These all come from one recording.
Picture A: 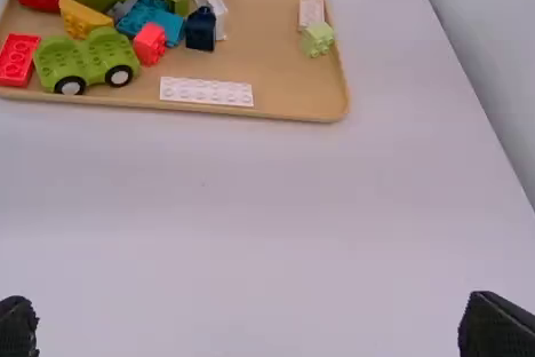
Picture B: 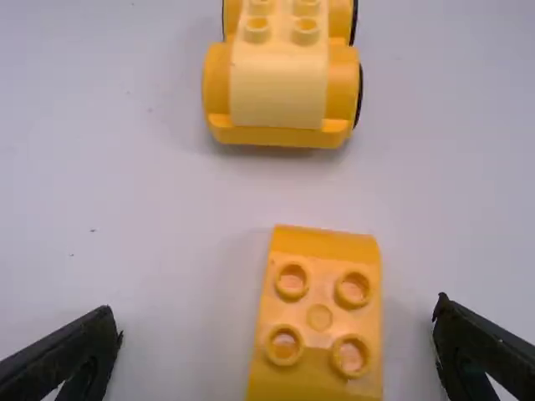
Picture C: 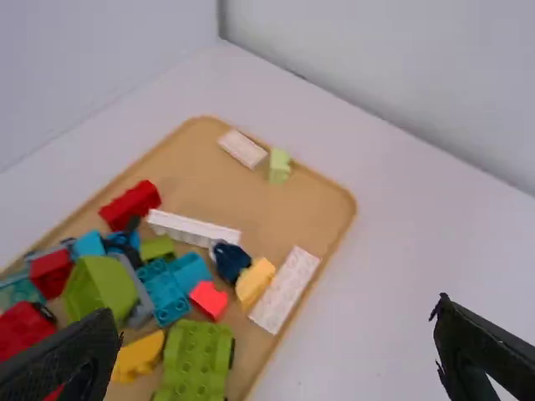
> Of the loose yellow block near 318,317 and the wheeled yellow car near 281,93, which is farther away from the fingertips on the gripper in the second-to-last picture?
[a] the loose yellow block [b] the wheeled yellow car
[b]
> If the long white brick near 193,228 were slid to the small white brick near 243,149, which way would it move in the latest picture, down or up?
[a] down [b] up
[b]
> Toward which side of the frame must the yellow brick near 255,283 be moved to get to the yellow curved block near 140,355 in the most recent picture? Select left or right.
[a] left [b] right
[a]
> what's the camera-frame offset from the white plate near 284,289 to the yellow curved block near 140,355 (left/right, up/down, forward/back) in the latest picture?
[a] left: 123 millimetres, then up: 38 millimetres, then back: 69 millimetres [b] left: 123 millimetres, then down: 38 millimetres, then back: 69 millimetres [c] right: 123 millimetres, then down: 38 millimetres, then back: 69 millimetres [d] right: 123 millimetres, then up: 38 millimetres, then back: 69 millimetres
[b]
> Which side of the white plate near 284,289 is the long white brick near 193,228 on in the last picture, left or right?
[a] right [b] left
[b]
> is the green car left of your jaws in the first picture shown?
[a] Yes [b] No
[a]
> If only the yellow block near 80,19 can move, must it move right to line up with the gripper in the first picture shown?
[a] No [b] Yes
[b]
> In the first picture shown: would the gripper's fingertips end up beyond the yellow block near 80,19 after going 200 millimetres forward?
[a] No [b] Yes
[a]
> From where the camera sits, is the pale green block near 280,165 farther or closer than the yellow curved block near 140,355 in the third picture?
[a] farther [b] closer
[a]
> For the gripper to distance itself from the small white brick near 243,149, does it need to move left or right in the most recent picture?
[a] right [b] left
[a]
